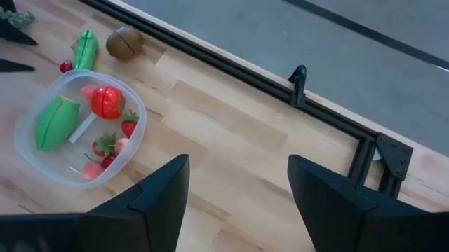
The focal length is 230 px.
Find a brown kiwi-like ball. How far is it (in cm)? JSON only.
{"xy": [125, 40], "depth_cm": 39.0}
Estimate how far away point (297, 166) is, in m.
0.10
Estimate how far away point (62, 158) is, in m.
0.37
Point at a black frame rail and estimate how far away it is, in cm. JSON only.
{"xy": [396, 151], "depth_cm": 36.9}
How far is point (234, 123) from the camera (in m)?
0.40
